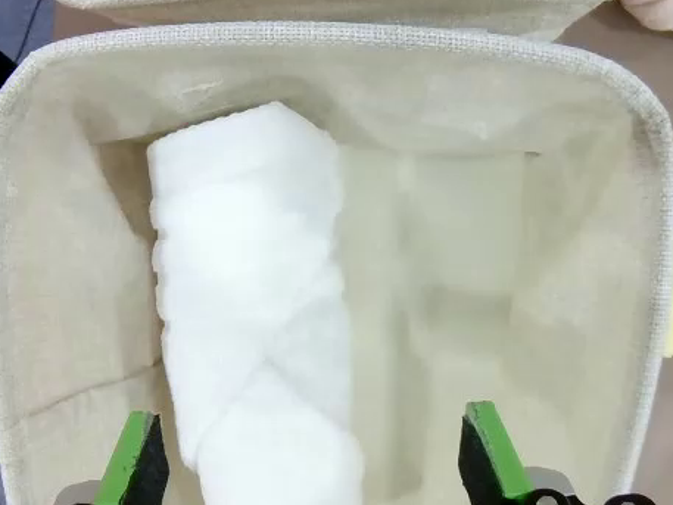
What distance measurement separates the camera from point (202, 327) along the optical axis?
0.694 ft

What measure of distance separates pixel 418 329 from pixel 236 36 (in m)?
0.185

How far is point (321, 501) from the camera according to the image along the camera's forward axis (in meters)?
0.220

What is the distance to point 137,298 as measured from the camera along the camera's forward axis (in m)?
0.241

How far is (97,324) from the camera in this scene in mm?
213

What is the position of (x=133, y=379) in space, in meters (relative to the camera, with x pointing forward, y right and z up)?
(0.238, -0.097, -0.061)

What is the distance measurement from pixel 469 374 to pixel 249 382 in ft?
0.420

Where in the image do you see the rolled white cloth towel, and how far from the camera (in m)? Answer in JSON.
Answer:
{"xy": [254, 337], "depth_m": 0.214}

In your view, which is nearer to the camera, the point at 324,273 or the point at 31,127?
the point at 31,127

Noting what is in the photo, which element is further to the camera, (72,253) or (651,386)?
(72,253)

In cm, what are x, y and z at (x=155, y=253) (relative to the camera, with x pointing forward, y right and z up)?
(22.3, -7.9, 0.0)

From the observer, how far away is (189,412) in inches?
8.72

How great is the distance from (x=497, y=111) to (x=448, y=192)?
0.086 m

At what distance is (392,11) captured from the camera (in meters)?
0.173

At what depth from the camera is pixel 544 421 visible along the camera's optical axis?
0.224m

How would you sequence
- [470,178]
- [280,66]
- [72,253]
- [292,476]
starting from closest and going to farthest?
[280,66] → [72,253] → [292,476] → [470,178]

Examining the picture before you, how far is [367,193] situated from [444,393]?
0.117 m

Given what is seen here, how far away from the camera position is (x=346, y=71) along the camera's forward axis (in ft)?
0.545
